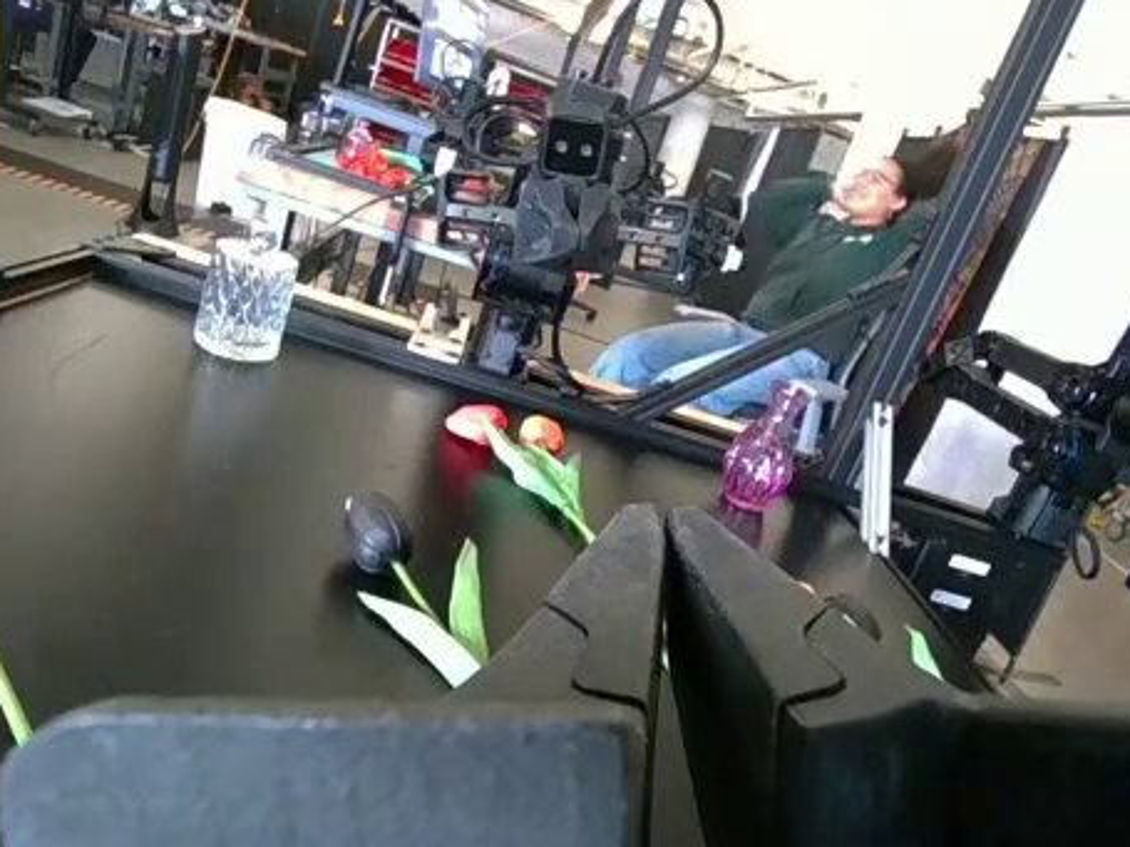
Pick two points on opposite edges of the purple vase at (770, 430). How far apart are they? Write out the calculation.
Actual size ≈ 11.5 cm
Edges: (744, 509), (786, 384)
Size in the image = √((786 - 744)² + (509 - 384)²) = 132 px
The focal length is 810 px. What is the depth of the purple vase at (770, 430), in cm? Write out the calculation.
Depth = focal length × actual size / size in the image = 810 × 11.5 / 132 = 70.6 cm
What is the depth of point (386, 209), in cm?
172.4
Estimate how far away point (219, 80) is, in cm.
495.0
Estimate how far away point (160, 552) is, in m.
0.378
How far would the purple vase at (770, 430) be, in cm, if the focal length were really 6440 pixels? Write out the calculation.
Depth = focal length × actual size / size in the image = 6440 × 11.5 / 132 = 561.1 cm
